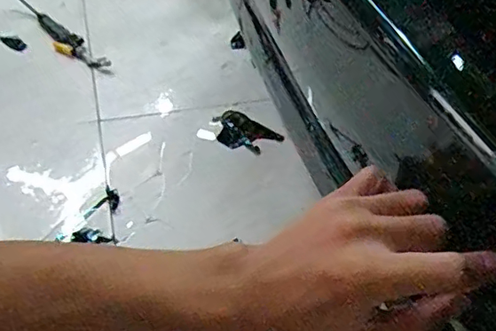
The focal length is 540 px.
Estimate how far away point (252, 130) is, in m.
1.10
